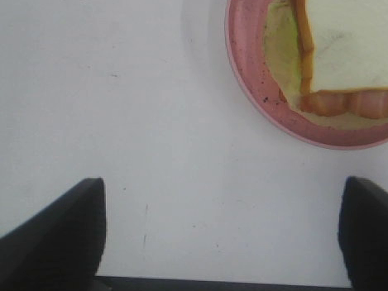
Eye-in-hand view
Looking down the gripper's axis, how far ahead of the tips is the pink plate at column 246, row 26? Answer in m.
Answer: 0.275
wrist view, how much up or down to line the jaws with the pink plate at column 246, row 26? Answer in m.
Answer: up by 0.002
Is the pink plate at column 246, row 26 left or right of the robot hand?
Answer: right
